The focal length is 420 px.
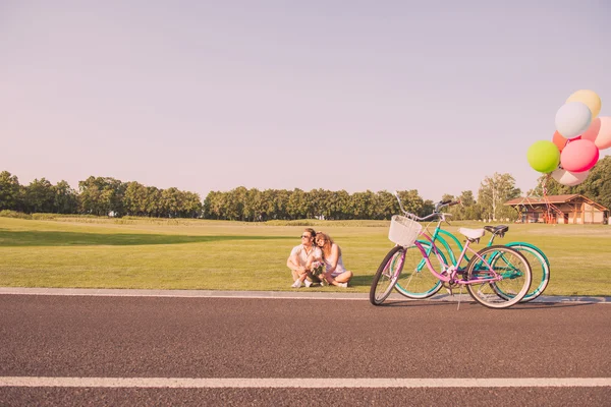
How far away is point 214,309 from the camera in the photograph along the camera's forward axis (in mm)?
6035

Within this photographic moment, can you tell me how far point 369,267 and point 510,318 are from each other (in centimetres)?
733

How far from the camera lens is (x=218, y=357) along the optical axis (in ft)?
13.0

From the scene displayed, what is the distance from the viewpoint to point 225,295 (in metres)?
7.17

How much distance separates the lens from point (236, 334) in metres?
4.74

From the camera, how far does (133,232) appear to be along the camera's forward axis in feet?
120

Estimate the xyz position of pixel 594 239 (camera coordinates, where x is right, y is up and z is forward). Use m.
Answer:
(23.36, -2.93, 34.34)

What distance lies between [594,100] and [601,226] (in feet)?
182

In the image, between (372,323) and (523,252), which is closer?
(372,323)

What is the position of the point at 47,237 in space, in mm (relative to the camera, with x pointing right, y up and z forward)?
(-16335, -2159, 26859)

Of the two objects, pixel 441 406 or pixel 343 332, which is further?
pixel 343 332

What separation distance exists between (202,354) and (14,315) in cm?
304

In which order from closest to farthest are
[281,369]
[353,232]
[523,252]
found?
[281,369] < [523,252] < [353,232]

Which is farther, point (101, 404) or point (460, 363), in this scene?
point (460, 363)

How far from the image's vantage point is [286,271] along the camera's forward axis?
1166 centimetres

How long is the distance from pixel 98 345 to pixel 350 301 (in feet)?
12.8

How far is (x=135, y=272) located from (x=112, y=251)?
6930 mm

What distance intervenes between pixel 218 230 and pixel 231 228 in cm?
791

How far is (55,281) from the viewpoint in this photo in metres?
8.71

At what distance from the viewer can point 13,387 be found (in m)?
3.17

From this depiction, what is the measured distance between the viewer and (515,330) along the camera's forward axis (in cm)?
523

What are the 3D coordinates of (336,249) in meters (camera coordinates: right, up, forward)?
(0.65, -0.97, 8.91)

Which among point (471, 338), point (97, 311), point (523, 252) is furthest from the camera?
point (523, 252)
